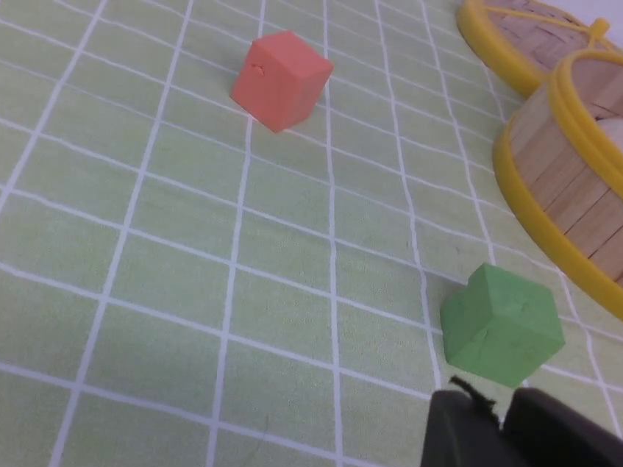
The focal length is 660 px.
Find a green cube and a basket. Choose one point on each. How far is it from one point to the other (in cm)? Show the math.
Green cube: at (502, 326), depth ≈ 27.7 cm
Basket: at (609, 221), depth ≈ 36.1 cm
Difference across the image ≈ 10.4 cm
Depth difference = 36.1 - 27.7 = 8.4 cm
Total distance = √(difference across the image² + depth difference²) = √(10.4² + 8.4²) = 13.4 cm
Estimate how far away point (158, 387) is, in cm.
22.9
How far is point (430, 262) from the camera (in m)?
0.342
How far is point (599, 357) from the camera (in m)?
0.341
